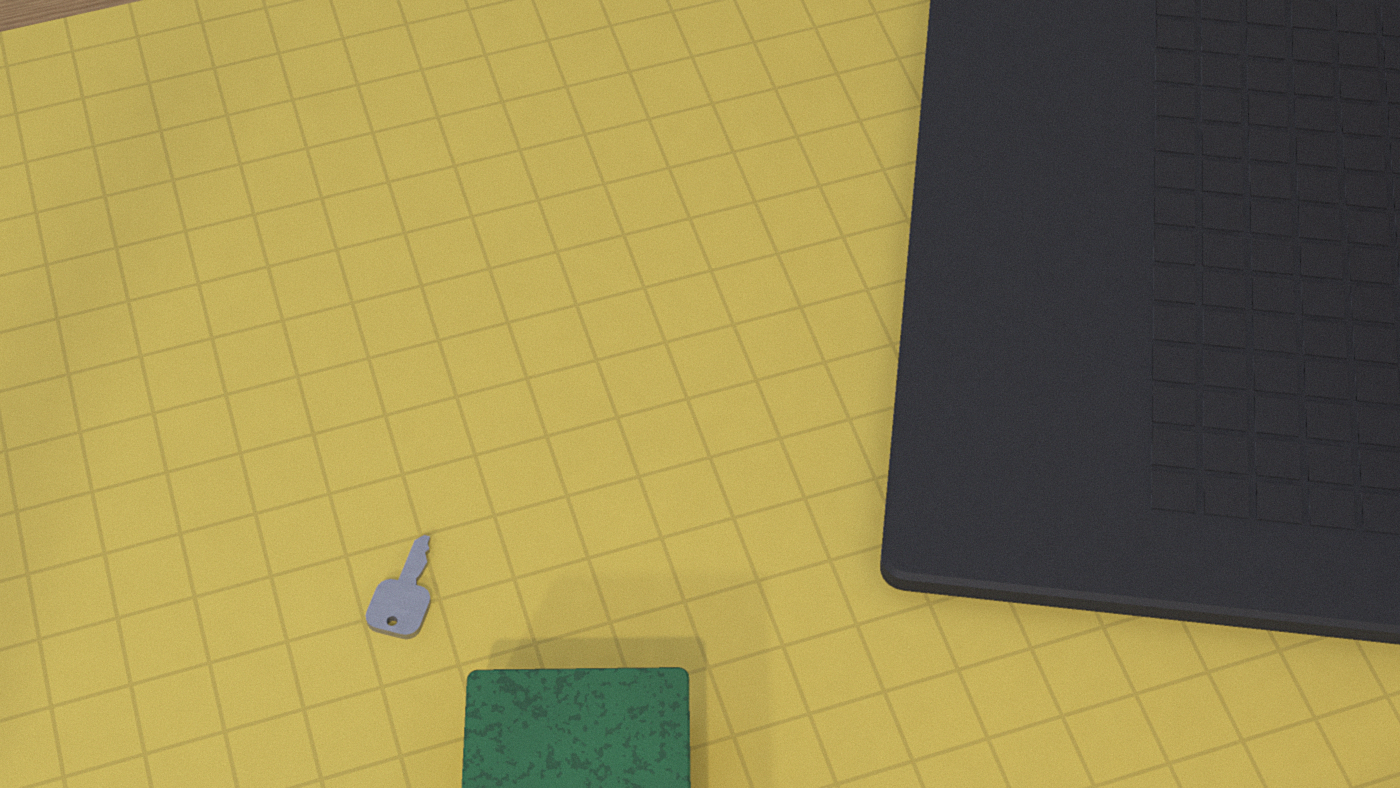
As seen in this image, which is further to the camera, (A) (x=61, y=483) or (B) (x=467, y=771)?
(A) (x=61, y=483)

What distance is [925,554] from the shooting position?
79.8 centimetres

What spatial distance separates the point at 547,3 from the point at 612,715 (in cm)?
36.1

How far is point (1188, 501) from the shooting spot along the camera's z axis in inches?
31.87

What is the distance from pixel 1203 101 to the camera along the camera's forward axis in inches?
36.16

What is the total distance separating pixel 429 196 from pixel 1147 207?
11.36 inches

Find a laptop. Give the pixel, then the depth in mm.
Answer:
(1155, 313), 857 mm

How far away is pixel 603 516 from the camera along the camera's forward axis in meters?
0.820

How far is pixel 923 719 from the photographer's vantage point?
0.774 meters

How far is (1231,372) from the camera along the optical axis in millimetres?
842

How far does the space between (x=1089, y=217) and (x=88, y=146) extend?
1.343 ft

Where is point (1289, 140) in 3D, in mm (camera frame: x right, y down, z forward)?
(240, -103, 908)

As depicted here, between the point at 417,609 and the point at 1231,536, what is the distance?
293 mm

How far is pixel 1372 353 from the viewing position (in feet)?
2.779

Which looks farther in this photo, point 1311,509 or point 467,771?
point 1311,509

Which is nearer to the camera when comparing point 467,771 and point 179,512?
point 467,771

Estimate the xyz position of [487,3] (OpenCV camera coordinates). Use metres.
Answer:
(-0.092, -0.169, 0.966)

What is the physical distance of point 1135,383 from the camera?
33.07 inches
